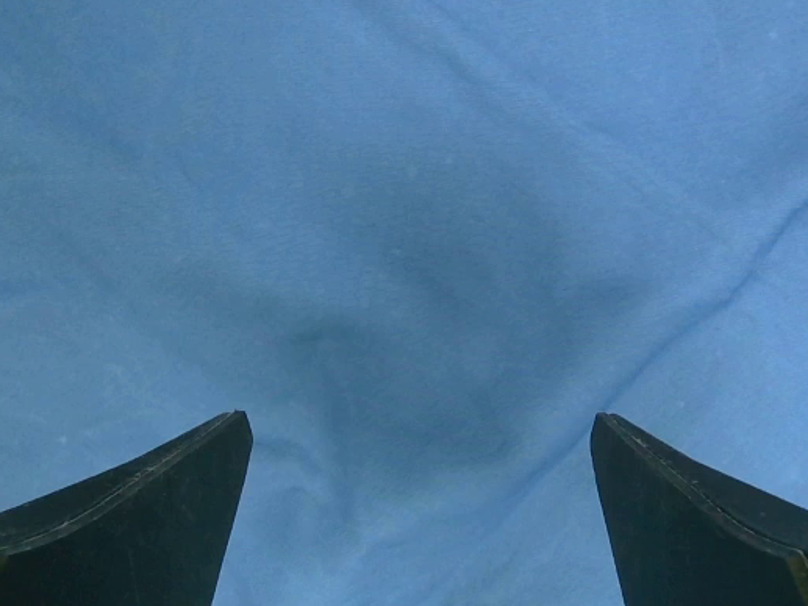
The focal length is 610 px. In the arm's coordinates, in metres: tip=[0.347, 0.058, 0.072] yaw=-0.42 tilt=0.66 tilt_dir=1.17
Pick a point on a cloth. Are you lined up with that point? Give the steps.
Cloth: at (421, 219)
Where the gripper would land if it went straight down: (427, 374)
Offset right in the picture: about -0.001 m
Offset up in the picture: about 0.050 m
Picture right, in the arm's axes = (cos(yaw), sin(yaw)) = (cos(-0.42), sin(-0.42)) = (0.913, -0.408)
Picture up, in the arm's axes = (-sin(yaw), cos(yaw)) = (0.408, 0.913)
Move = offset right * picture right + offset up * picture up = -0.001 * (0.913, -0.408) + 0.050 * (0.408, 0.913) = (0.019, 0.046) m
Goal = tip + move = (0.347, 0.058) + (0.019, 0.046) = (0.366, 0.104) m
Length of the move = sqrt(0.019^2 + 0.046^2) = 0.050 m
Lined up (within 0.02 m)? 0.050 >= 0.02, so no
